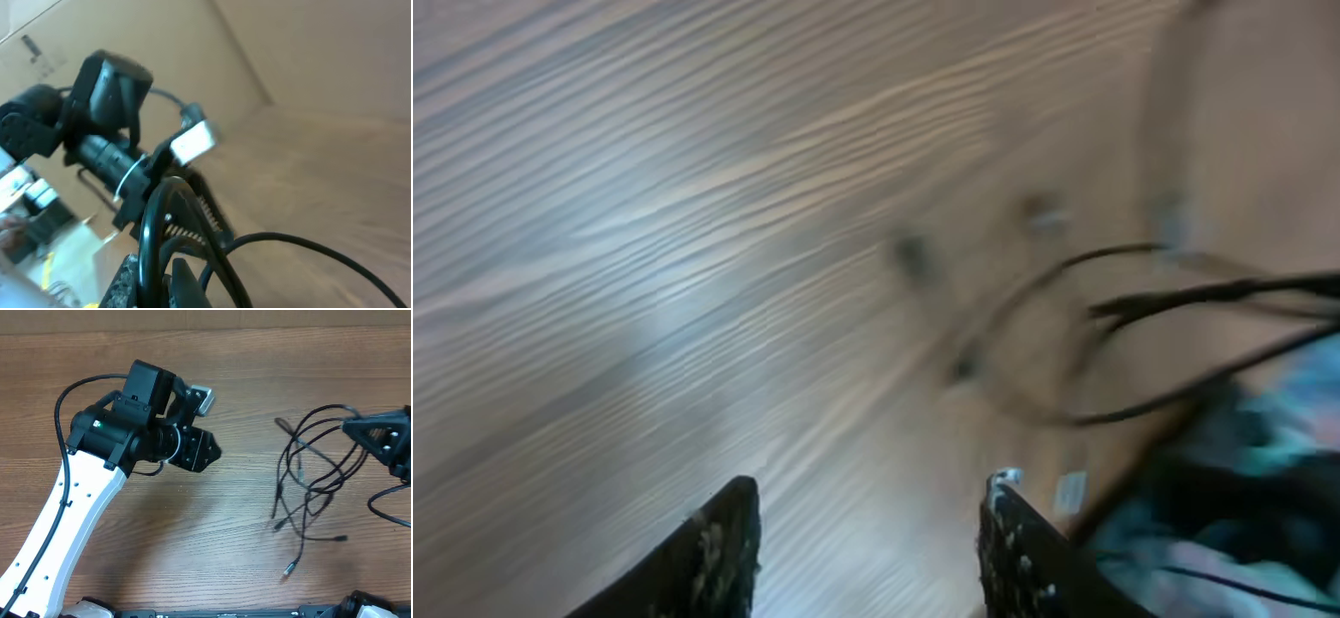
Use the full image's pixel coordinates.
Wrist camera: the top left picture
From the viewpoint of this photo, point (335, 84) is 815 mm away.
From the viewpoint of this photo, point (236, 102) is 1221 mm away.
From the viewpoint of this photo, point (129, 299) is 66 mm away.
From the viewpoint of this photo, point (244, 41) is 1013 mm away.
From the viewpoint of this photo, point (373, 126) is 779 mm away.
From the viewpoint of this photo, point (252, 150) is 995 mm away.
